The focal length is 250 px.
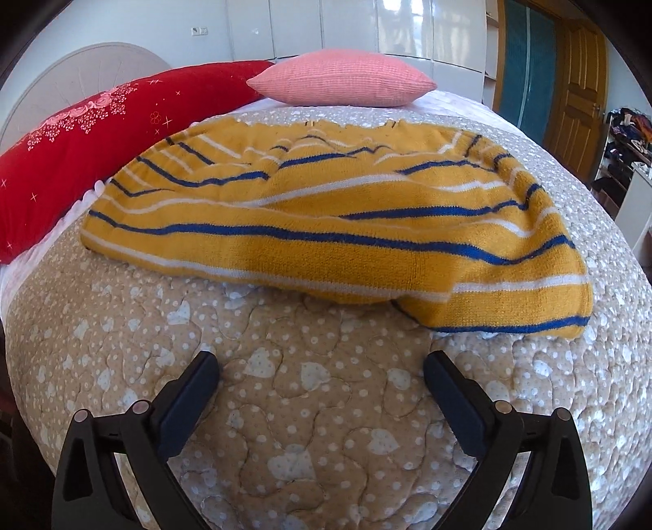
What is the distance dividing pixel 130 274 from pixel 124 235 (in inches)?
1.27

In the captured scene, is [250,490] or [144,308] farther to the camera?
[144,308]

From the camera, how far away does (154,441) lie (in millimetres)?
51

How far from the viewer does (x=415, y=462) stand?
0.071 m

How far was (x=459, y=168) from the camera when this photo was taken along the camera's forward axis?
0.424 feet

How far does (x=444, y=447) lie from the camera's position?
73 mm

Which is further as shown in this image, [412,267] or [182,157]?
[182,157]

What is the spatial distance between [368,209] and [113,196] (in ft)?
0.788

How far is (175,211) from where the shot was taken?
0.442 ft

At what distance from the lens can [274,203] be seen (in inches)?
5.55

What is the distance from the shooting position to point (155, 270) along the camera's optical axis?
14.1 centimetres

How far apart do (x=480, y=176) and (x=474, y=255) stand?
74 millimetres

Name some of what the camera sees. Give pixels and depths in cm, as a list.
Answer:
- sweater (338, 232): 10.2 cm

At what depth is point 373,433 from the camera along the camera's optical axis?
0.081 m

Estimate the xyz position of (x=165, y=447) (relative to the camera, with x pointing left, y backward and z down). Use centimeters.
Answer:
(4.8, -5.3, 5.1)

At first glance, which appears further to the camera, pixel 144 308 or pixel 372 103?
pixel 372 103

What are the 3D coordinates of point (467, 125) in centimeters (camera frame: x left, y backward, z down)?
(-29.8, -37.3, -31.7)

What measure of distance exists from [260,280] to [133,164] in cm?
23.8
